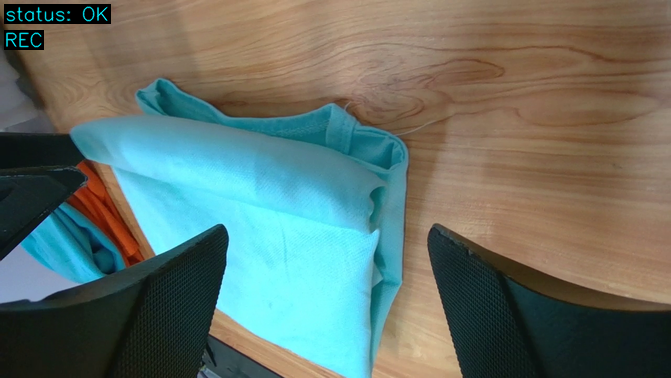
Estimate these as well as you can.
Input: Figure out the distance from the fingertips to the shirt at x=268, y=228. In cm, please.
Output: 8 centimetres
